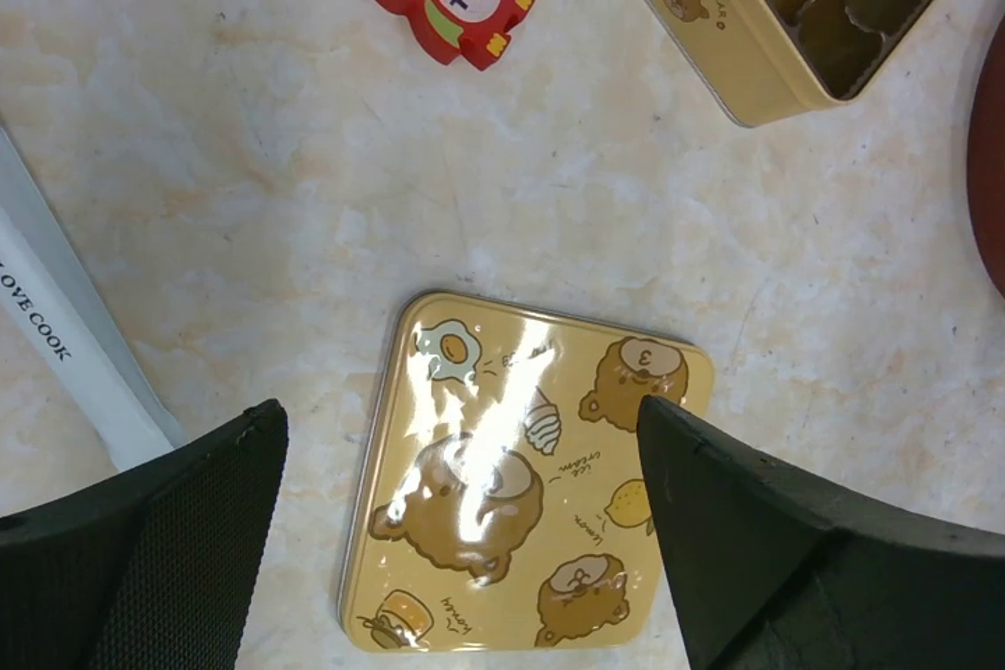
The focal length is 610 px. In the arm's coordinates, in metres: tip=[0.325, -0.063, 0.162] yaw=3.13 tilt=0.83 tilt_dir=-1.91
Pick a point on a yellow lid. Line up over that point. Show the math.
Yellow lid: pixel (517, 489)
Going straight down, the gripper lands at: (361, 347)
Error right in the image: about 0.078 m
Error up in the image: about -0.075 m
Image right, in the arm's axes = (cos(yaw), sin(yaw)) = (cos(3.13), sin(3.13)) = (-1.000, 0.012)
Image up, in the arm's axes = (-sin(yaw), cos(yaw)) = (-0.012, -1.000)
Move = error right * image right + error up * image up = 0.078 * (-1.000, 0.012) + (-0.075) * (-0.012, -1.000) = (-0.077, 0.076) m
New position = tip + move = (0.325, -0.063) + (-0.077, 0.076) = (0.248, 0.013) m
Distance to move = sqrt((-0.077)^2 + 0.076^2) = 0.108 m
Lined up before moving (within 0.02 m)? 0.108 >= 0.02, so no
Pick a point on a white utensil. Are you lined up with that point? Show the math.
White utensil: pixel (28, 314)
Going straight down, the gripper lands at: (361, 347)
Error right in the image: about -0.124 m
Error up in the image: about 0.020 m
Image right, in the arm's axes = (cos(yaw), sin(yaw)) = (cos(3.13), sin(3.13)) = (-1.000, 0.012)
Image up, in the arm's axes = (-sin(yaw), cos(yaw)) = (-0.012, -1.000)
Move = error right * image right + error up * image up = -0.124 * (-1.000, 0.012) + 0.020 * (-0.012, -1.000) = (0.124, -0.021) m
New position = tip + move = (0.325, -0.063) + (0.124, -0.021) = (0.449, -0.084) m
Distance to move = sqrt(0.124^2 + (-0.021)^2) = 0.126 m
Lined up (within 0.02 m)? 0.126 >= 0.02, so no
